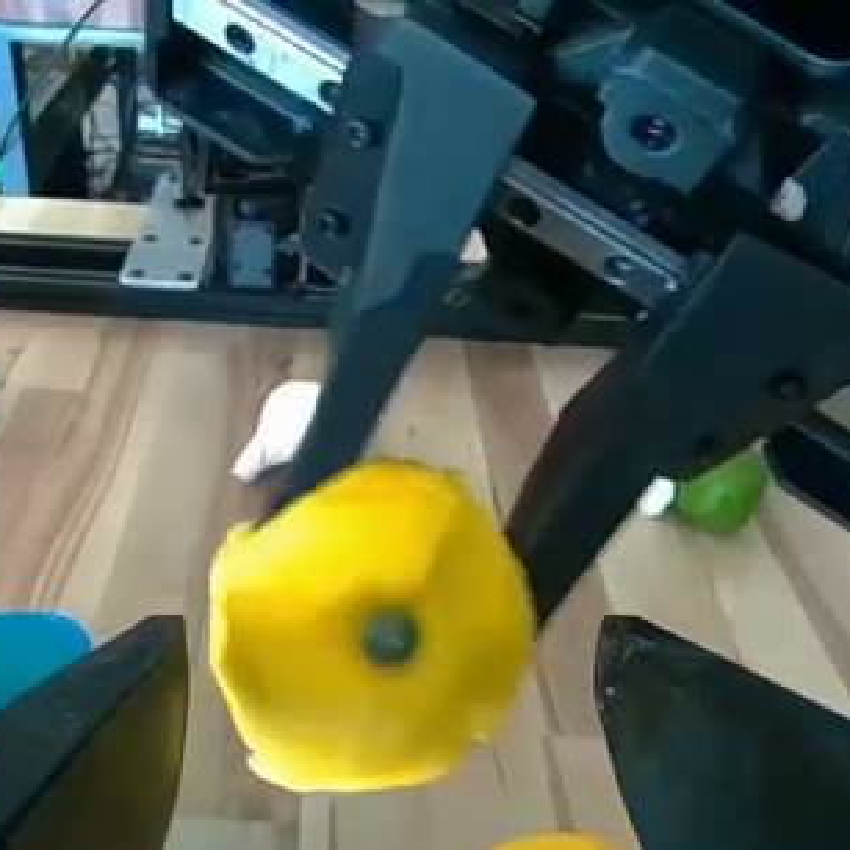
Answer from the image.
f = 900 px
Suppose the green fruit located at <718, 496> gets nudged to the right in the picture; would it end up more centred?
1: no
2: yes
1
In this frame rotated by 180 degrees, is the green fruit located at <718, 496> to the left or right of the yellow lemon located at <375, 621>?
1: left
2: right
1
